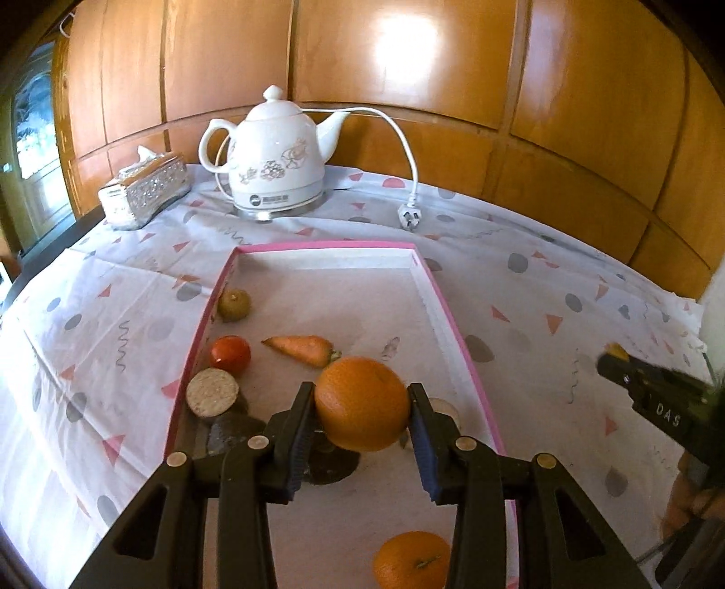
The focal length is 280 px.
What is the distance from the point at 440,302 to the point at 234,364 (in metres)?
0.16

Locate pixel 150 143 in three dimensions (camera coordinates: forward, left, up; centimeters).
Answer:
(47.8, 56.7, 46.3)

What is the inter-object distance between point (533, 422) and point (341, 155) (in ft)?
1.61

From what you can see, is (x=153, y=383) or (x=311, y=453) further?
(x=153, y=383)

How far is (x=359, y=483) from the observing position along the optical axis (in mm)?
139

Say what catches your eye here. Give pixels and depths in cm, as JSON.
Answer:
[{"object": "white kettle", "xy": [275, 153], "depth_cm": 30.3}, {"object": "carrot", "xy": [300, 348], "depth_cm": 18.6}, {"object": "patterned tablecloth", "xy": [520, 291], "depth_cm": 29.0}, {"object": "silver tissue box", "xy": [145, 190], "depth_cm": 34.1}, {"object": "red tomato", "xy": [229, 354], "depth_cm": 17.0}, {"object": "small greenish fruit", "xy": [234, 304], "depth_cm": 20.7}]

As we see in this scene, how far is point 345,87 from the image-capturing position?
14.01 inches

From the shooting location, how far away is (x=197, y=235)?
0.33 metres

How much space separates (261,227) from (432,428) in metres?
0.33

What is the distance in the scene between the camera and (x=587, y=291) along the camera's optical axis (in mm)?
305

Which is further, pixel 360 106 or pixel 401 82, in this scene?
pixel 360 106

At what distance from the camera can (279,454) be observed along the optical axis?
7.2 cm

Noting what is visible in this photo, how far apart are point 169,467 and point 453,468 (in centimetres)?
8.4

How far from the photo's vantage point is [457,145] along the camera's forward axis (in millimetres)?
384

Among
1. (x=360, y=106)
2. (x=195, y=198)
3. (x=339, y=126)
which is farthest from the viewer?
(x=195, y=198)

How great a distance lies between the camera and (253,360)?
193 millimetres

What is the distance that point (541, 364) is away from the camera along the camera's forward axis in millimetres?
215

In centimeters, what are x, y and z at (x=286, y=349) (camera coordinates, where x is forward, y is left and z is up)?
(19.1, 5.2, -2.5)
